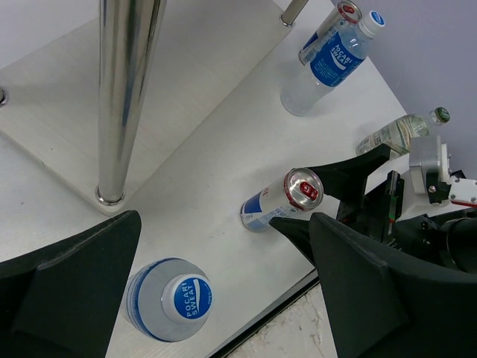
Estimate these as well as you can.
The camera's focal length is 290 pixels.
Looking down the gripper's axis, the fingertips are behind the can at <295, 194> by 11.9 cm.
The left-right offset of the blue-labelled bottle at <168, 298> with respect to the end effector is 3.6 cm left.
Measured left/right from the fingertips, the can at <295, 194> sits 7.3 cm right.
